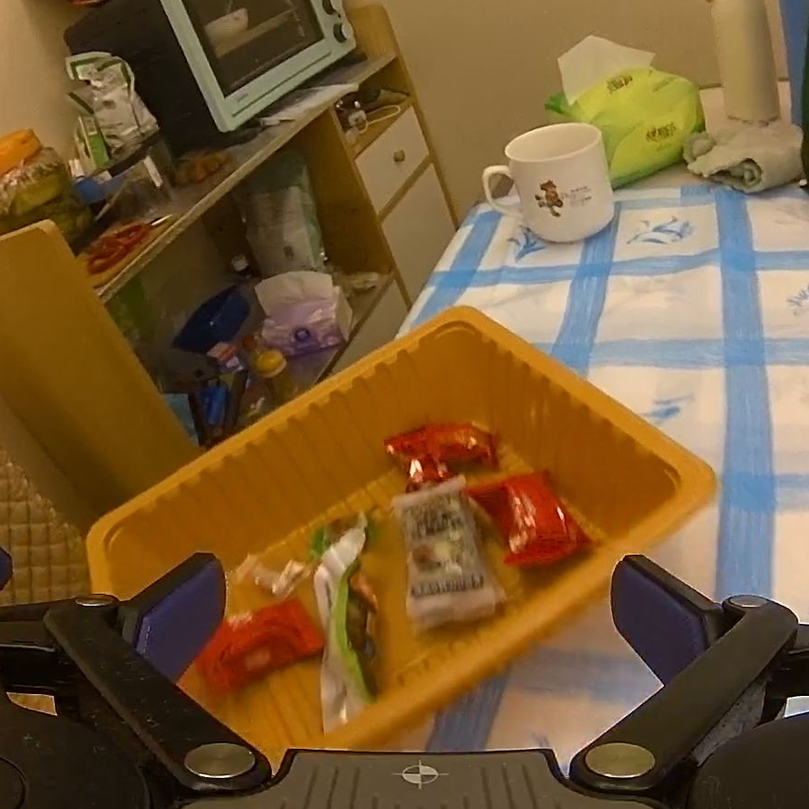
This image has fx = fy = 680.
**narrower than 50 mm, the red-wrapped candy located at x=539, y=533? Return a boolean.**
true

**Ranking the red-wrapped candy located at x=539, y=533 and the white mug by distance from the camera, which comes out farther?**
the white mug

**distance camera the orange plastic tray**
403 mm

